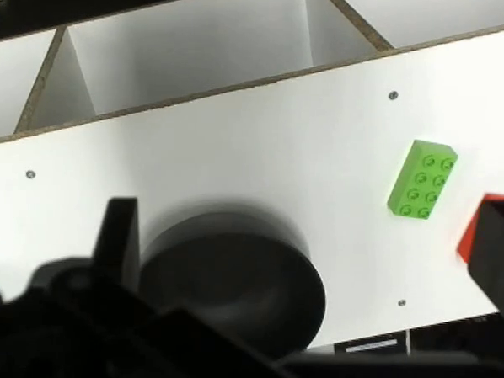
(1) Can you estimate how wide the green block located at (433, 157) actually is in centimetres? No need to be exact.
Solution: About 4 centimeters.
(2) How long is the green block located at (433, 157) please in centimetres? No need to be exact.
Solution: Roughly 7 centimeters.
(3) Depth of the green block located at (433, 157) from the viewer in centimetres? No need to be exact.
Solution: Looks like 51 centimeters.
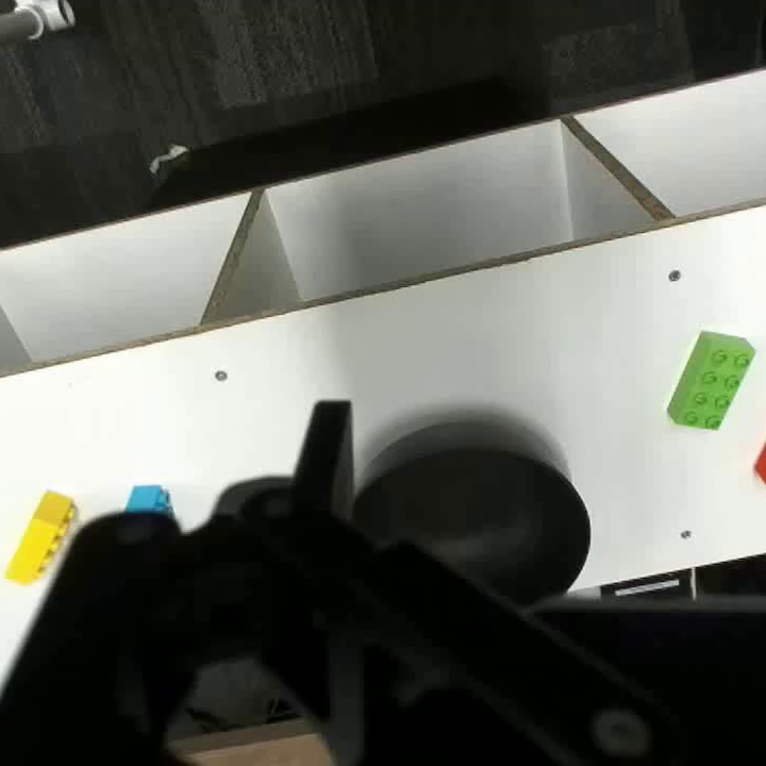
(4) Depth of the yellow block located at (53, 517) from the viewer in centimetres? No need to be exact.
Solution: Looks like 54 centimeters.
